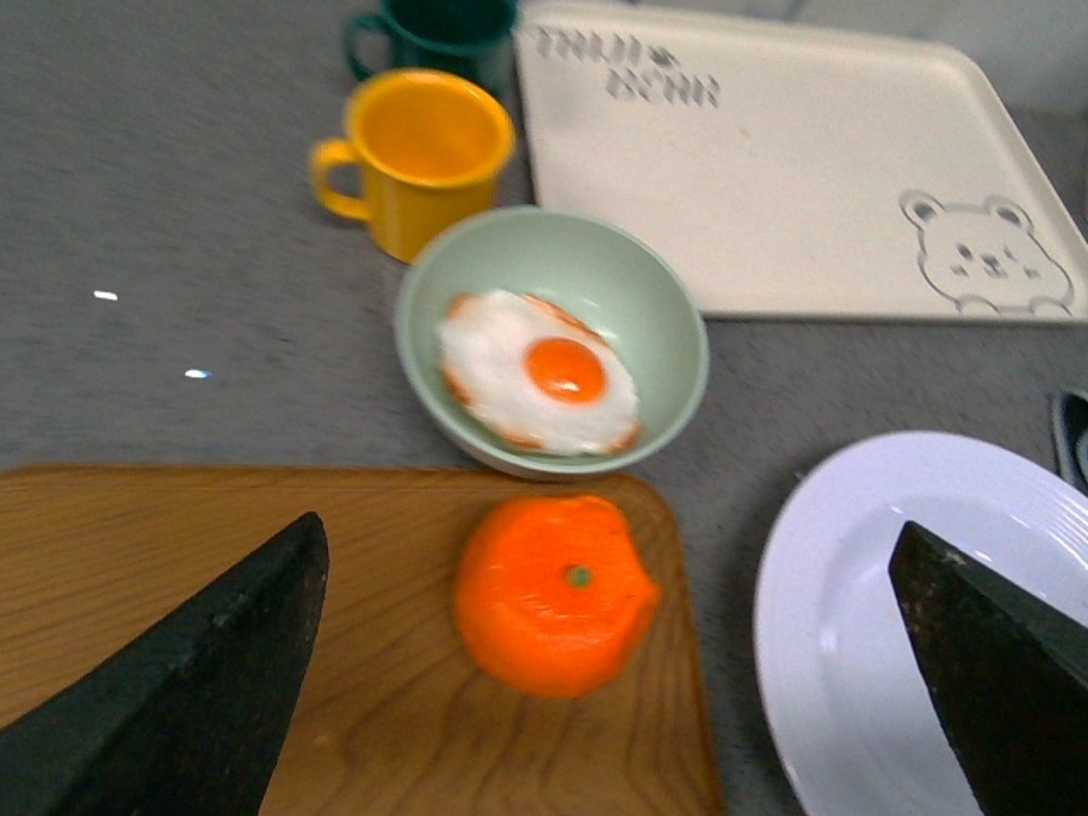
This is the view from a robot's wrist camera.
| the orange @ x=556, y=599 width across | 7 cm. |
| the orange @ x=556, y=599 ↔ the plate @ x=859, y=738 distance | 15 cm. |
